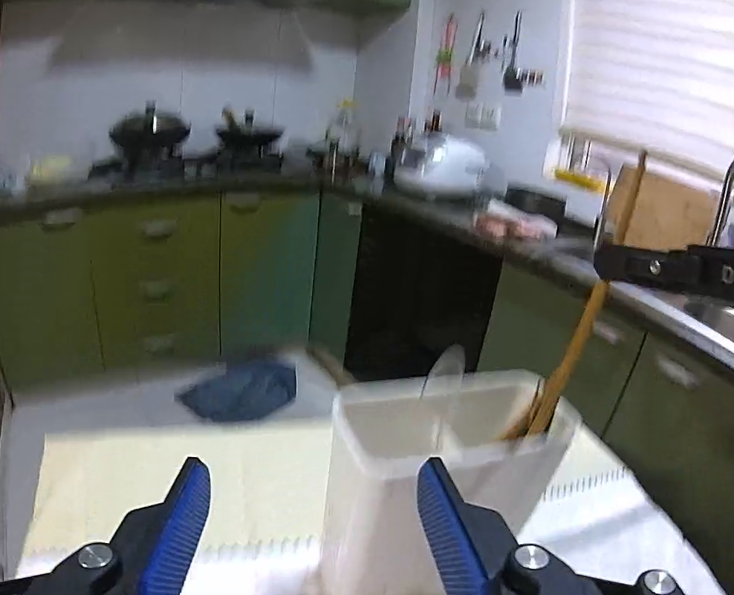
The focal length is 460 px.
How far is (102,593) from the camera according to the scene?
0.06 metres

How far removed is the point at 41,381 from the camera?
53.96 inches

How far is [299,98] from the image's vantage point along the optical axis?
211.3 cm

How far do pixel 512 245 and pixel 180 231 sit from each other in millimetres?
1084

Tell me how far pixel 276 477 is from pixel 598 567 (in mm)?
310

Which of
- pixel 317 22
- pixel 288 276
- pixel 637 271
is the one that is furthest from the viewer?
pixel 317 22

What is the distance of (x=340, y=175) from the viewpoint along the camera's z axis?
1.85 meters

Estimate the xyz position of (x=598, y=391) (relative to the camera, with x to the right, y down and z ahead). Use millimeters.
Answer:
(507, 186, 888)

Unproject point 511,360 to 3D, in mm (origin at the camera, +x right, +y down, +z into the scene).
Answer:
(364, 150, 1098)

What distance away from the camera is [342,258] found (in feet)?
5.53

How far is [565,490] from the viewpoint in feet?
1.35

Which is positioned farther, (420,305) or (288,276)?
(288,276)

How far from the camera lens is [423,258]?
1.33 metres

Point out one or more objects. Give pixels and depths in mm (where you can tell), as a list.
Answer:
- white plastic utensil holder (382,527): 213 mm
- chopstick (576,343)

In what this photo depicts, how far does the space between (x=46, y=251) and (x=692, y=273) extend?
1595 mm

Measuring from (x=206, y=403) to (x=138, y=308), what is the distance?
44.0 cm

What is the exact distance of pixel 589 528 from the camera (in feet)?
1.18

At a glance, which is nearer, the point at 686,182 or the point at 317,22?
the point at 686,182
